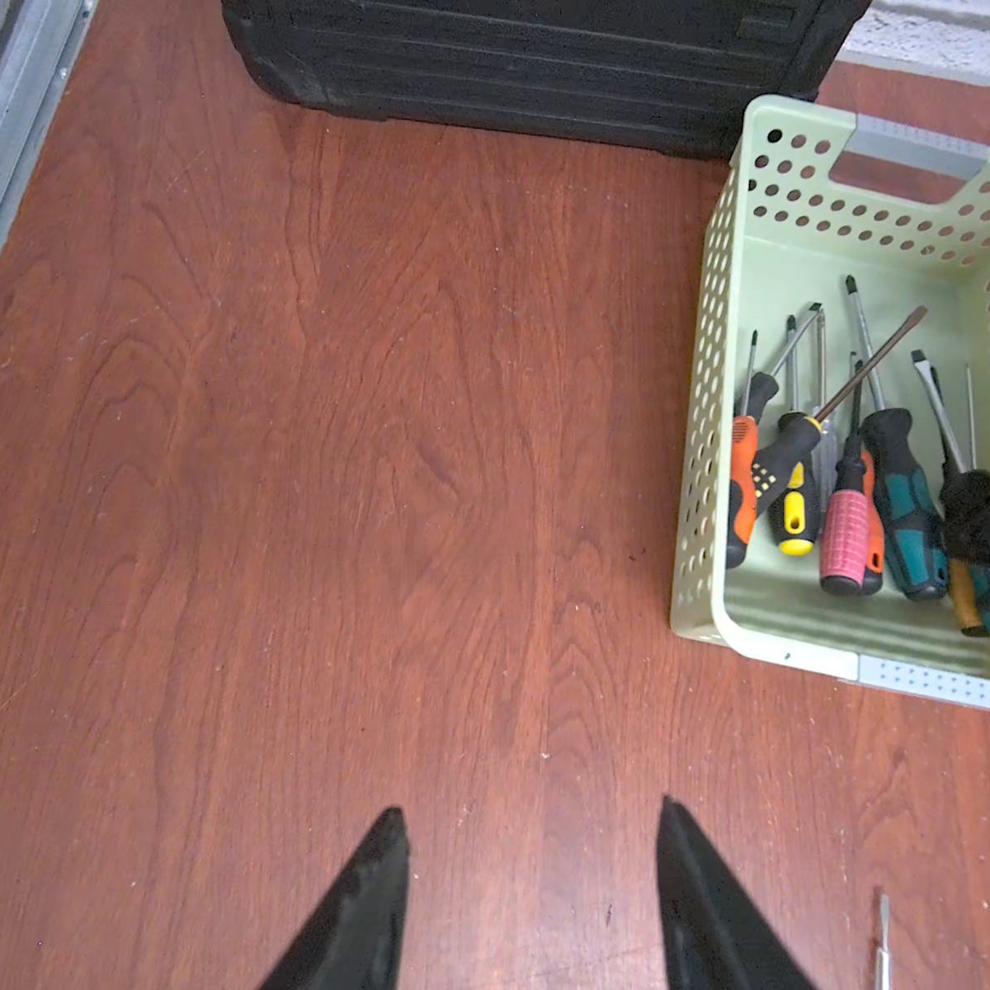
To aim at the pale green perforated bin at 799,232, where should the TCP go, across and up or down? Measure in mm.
Getting the TCP in line with the pale green perforated bin at 799,232 takes 184mm right and 71mm up.
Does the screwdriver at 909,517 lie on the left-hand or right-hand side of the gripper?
In the photo, the screwdriver at 909,517 is found to the right of the gripper.
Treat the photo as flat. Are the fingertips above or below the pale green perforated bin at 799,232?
In the photo, the fingertips are below the pale green perforated bin at 799,232.
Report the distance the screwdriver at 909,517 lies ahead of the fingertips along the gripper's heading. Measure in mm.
Projected onto the approach axis, the distance from the fingertips to the screwdriver at 909,517 comes to 218mm.
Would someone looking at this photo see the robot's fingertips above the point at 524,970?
Yes.
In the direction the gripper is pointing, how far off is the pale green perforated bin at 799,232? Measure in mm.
For the fingertips to be even with the pale green perforated bin at 799,232, the arm must advance 369mm.
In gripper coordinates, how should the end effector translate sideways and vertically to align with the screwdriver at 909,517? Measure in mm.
To line the gripper up with the screwdriver at 909,517 in its own frame, it should move 212mm right and 63mm down.
